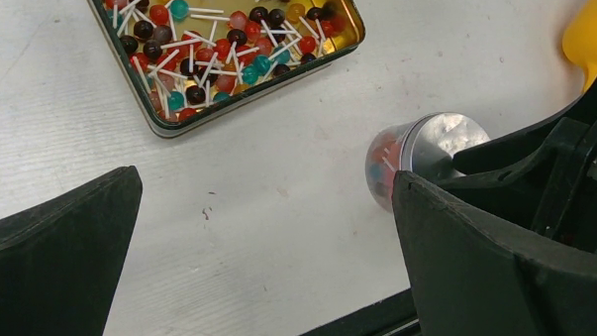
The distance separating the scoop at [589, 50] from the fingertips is 44 cm.
